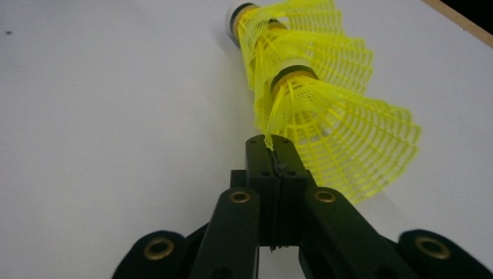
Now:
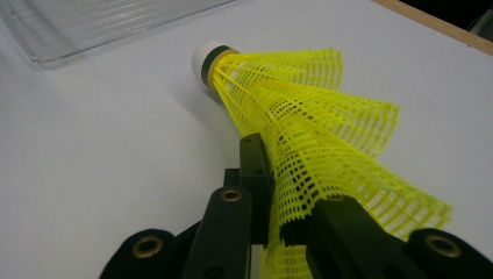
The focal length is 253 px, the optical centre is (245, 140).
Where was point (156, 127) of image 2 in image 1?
[174, 23]
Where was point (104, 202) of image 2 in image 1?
[127, 57]
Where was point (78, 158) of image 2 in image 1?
[114, 28]
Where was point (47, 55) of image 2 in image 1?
out of view
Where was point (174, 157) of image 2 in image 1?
[183, 44]
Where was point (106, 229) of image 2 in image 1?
[125, 71]
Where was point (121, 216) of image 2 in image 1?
[137, 67]
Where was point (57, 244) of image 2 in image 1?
[92, 71]
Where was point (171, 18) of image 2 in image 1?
out of view
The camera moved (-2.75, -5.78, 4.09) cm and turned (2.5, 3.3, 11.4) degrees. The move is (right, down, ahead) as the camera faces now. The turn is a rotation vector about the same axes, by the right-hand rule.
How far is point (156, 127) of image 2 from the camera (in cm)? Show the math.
In image 1: (174, 23)
Lens distortion: small
With the camera's turn undone = (174, 23) rotated by (-2.5, -3.3, -11.4) degrees = (139, 52)
Shift in y = 52 − 127 = -75 px
Pixels from centre = 52 − 140 = -88 px
Depth = (focal length × move down − pixels from centre × move ahead) / shift = (253 × (-5.78) − (-88) × 4.09) / (-75) = (-1462.34 − (-359.92)) / (-75) = -1102.42 / (-75) = 14.7 cm
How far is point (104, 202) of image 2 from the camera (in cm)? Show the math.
In image 1: (127, 57)
Lens distortion: small
With the camera's turn undone = (127, 57) rotated by (-2.5, -3.3, -11.4) degrees = (97, 93)
Shift in y = 93 − 202 = -109 px
Pixels from centre = 93 − 140 = -47 px
Depth = (focal length × move down − pixels from centre × move ahead) / shift = (253 × (-5.78) − (-47) × 4.09) / (-109) = (-1462.34 − (-192.23)) / (-109) = -1270.11 / (-109) = 11.7 cm
